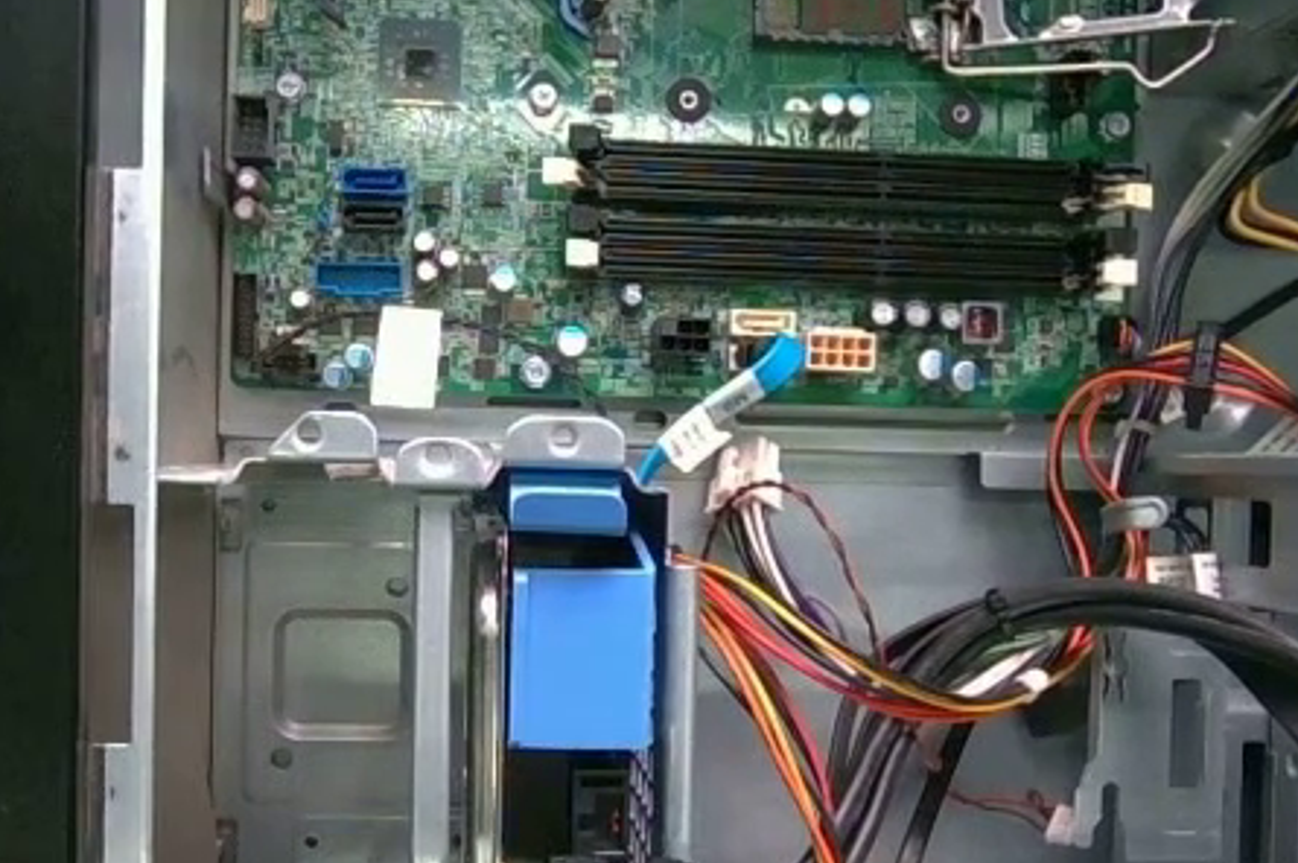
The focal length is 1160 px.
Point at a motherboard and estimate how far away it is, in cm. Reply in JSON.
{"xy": [590, 88], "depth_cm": 30.8}
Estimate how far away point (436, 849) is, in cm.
17.0
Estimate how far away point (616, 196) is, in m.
0.300
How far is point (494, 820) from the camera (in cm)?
17.2
